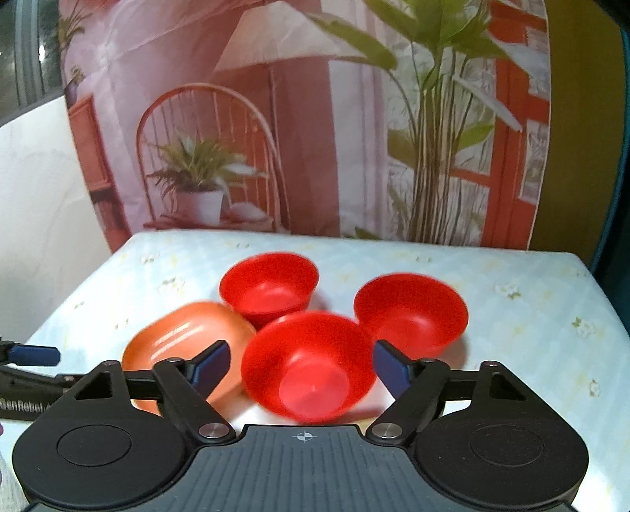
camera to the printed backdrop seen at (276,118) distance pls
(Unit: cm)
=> 49.4 cm
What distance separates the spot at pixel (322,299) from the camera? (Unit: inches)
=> 15.0 in
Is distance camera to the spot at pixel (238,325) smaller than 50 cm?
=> yes
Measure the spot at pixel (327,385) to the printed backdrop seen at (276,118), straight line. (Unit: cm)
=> 46.2 cm
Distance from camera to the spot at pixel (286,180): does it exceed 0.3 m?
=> yes
